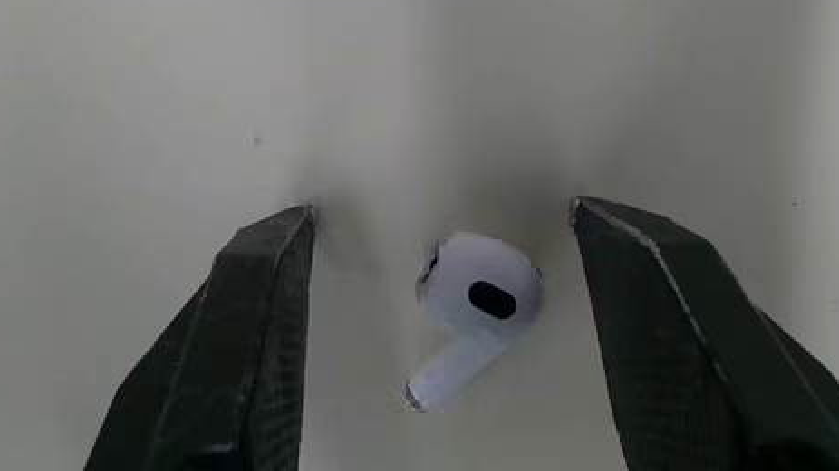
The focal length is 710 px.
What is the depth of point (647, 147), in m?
0.101
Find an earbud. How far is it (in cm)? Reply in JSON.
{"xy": [481, 287], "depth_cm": 10.1}
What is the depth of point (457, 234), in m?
0.105
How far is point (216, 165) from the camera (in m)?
0.104
